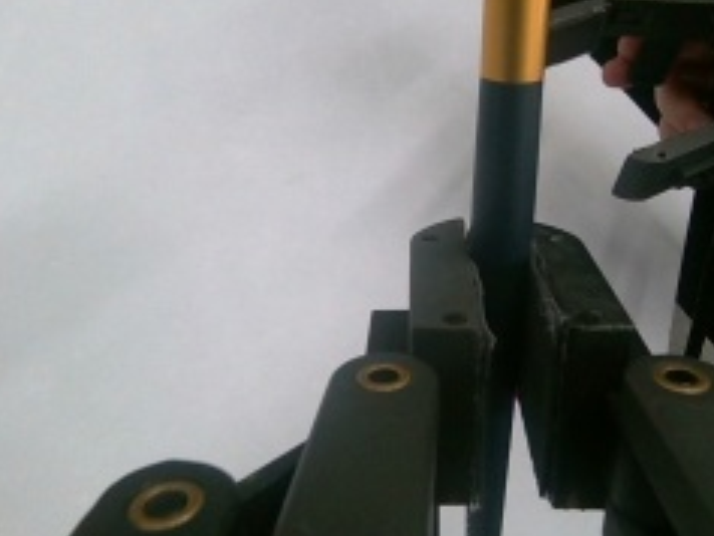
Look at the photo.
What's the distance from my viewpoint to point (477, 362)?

77 mm.

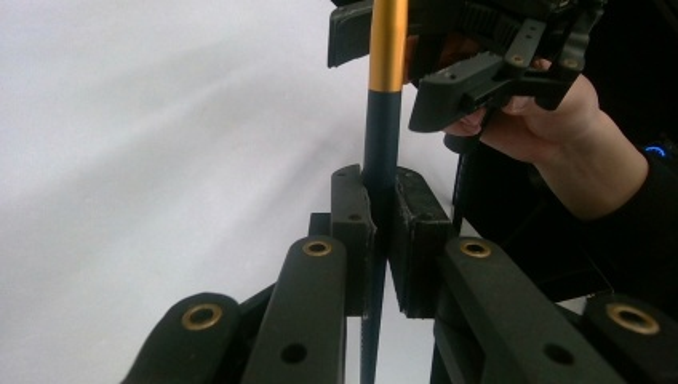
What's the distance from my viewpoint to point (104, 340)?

139 mm.

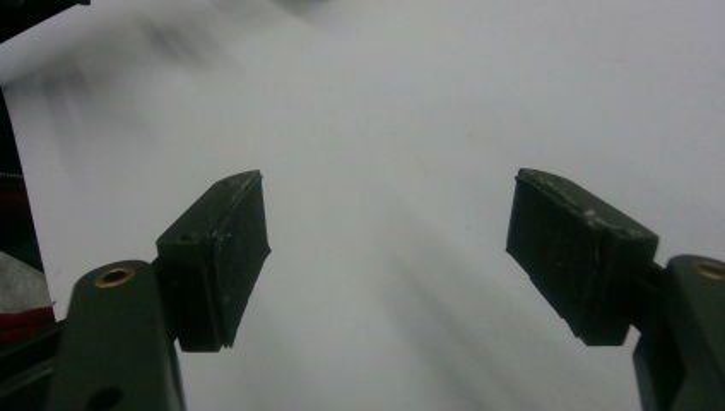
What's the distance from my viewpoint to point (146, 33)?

366 mm.

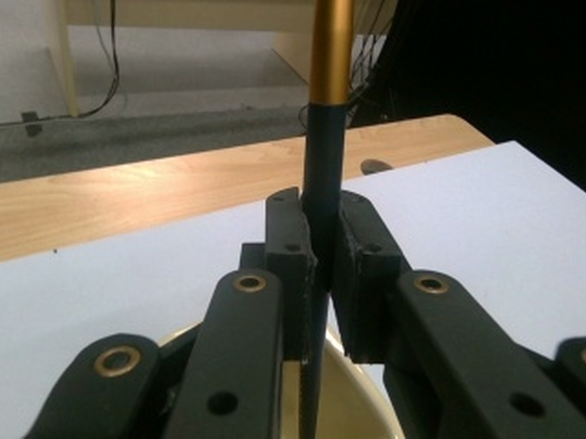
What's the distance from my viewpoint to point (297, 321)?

80 mm.

